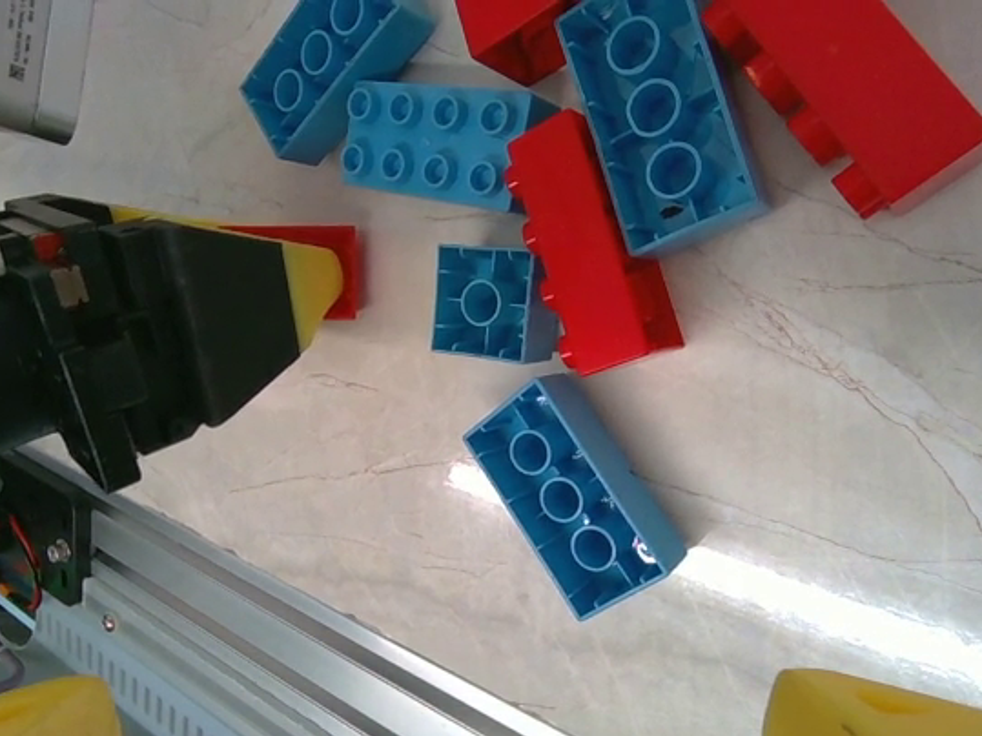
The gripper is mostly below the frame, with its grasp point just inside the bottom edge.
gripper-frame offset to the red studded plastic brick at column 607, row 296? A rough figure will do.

2 inches right, 1 inch up and 4 inches forward to get there.

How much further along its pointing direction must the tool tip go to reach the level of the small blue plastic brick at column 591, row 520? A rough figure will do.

I'd say 4 inches.

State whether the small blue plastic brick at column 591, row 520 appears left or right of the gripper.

Confirmed: right.

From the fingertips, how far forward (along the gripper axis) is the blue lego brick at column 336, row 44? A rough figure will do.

Roughly 7 inches ahead of the tips.

